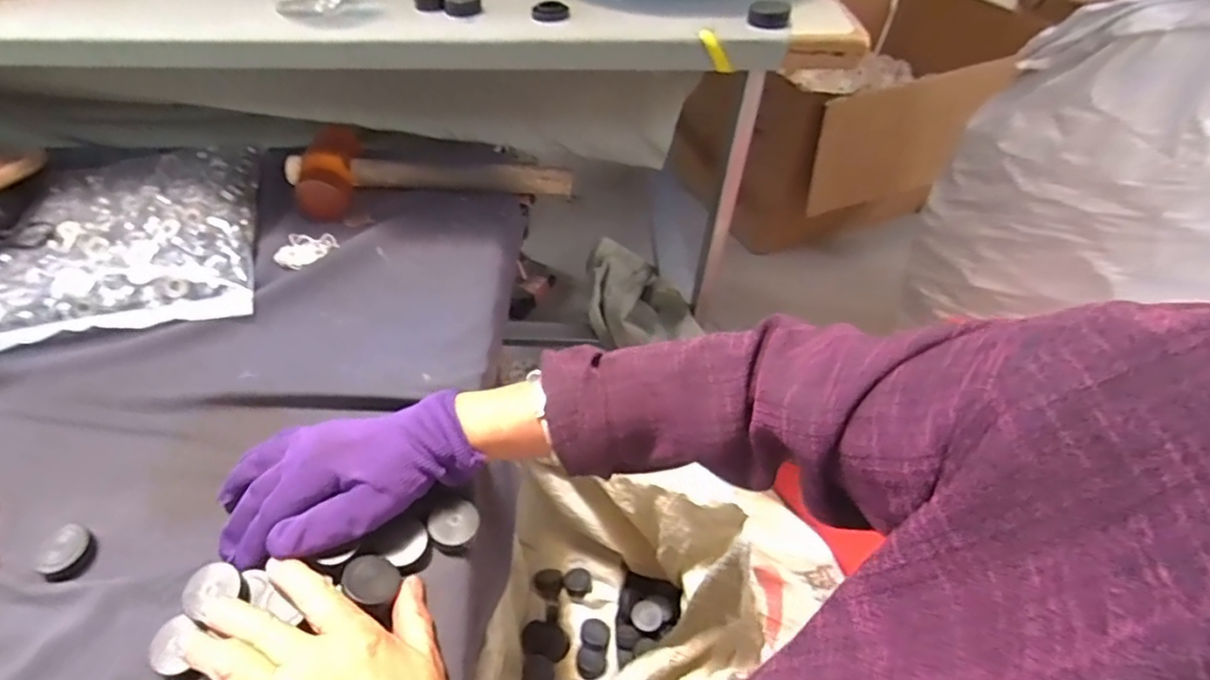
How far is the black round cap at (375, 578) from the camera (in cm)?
36.1
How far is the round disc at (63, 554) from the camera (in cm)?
39.1
